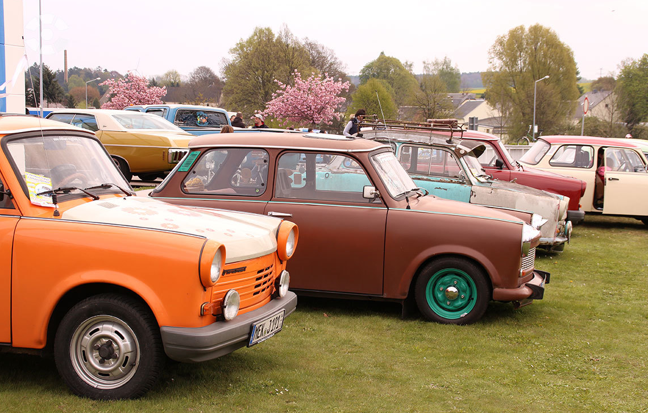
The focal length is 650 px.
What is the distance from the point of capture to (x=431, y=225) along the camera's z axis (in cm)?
643

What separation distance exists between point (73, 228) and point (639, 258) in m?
9.84

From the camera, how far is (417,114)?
64.5m

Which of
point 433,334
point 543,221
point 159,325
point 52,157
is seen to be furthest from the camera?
point 543,221

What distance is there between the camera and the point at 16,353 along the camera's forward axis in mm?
4820

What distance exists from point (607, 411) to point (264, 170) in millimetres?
3876

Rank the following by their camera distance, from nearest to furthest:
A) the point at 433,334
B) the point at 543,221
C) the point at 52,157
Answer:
the point at 52,157 < the point at 433,334 < the point at 543,221

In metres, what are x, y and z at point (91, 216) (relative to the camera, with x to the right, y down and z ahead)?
(-1.56, 0.07, 4.39)

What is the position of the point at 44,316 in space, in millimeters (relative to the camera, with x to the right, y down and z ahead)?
(-1782, 700, 4156)

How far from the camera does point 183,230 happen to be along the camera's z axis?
13.9 ft

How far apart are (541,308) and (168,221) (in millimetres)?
4722

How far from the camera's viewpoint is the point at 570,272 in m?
9.68

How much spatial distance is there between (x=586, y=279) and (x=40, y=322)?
7525 mm

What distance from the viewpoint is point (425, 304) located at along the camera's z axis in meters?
6.53

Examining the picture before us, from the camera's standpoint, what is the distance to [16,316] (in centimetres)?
419

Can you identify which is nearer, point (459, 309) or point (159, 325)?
point (159, 325)

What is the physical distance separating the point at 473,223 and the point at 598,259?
17.7 ft

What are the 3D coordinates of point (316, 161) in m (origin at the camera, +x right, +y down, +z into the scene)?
(-0.07, -0.46, 6.68)

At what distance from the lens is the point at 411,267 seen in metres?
6.45

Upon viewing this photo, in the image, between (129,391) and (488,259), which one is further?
(488,259)

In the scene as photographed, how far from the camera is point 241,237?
446cm

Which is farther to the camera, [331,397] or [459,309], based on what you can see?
[459,309]

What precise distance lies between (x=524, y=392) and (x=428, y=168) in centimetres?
487
